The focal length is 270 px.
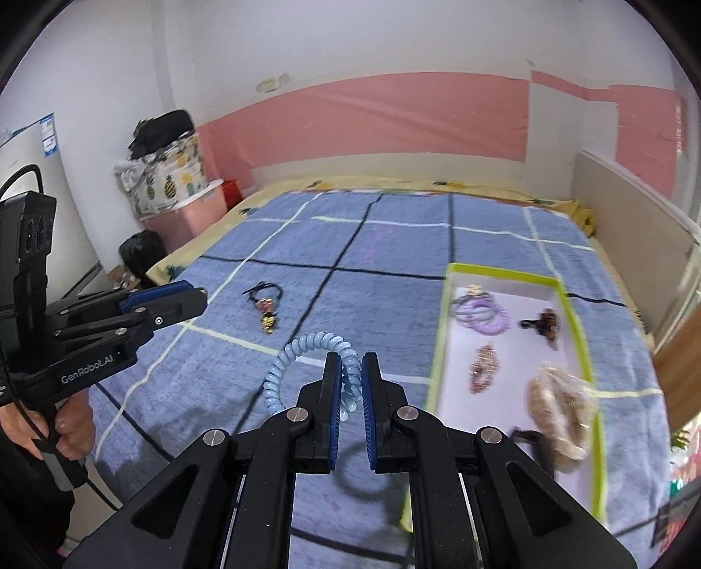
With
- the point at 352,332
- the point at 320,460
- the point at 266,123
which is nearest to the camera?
the point at 320,460

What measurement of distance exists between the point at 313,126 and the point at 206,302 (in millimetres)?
1548

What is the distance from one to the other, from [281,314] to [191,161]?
1.41m

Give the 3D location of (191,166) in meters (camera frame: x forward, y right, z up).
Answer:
(1.195, -0.878, 0.710)

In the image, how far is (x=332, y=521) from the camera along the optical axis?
0.450 ft

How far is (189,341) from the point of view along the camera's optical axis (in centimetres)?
29.5

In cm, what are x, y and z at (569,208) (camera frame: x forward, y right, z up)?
(88.2, 101.8, 39.0)

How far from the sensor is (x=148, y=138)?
3.073 ft

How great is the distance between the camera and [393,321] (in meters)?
0.29

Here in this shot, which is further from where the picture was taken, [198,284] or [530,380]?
[198,284]

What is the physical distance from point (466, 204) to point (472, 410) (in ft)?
1.41

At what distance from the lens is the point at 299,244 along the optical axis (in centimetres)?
44.8

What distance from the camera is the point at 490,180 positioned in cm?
120.4

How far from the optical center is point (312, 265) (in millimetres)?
392

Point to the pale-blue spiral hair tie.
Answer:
(306,346)

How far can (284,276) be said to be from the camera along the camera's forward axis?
1.239 ft

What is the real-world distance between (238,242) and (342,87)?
4.015 feet

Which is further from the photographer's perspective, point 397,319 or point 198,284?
point 198,284
